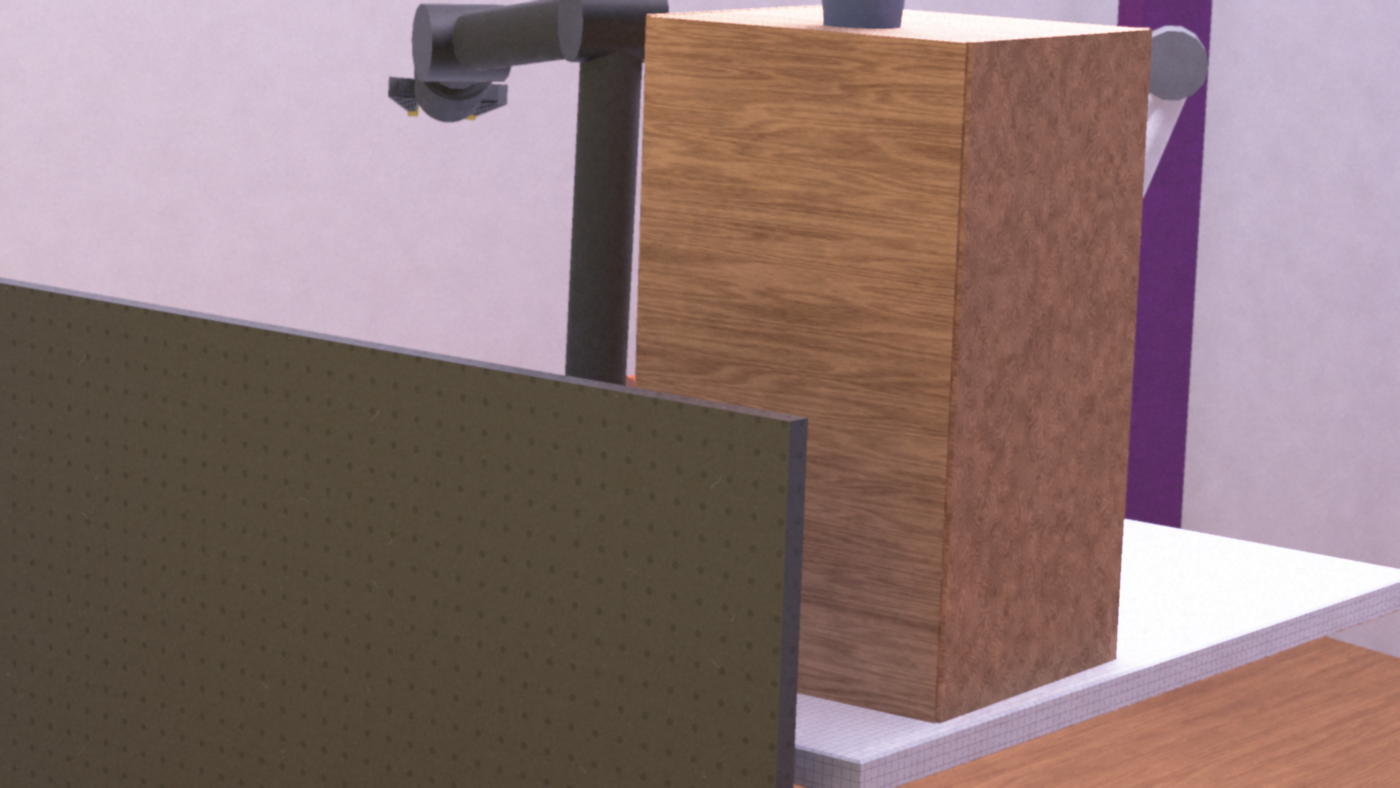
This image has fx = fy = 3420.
- distance from camera to the surface at (x=1209, y=160): 6.46 m.
- camera depth of the surface at (x=698, y=336): 2.60 m.
- the surface at (x=751, y=155)-the surface at (x=1331, y=212) closer to camera: The surface at (x=751, y=155).
- d(the surface at (x=698, y=336), the surface at (x=751, y=155)): 0.15 m.
- the surface at (x=301, y=451) camera range: 2.57 m.
- extra depth of the surface at (x=1157, y=93) over the surface at (x=862, y=648): 0.59 m.
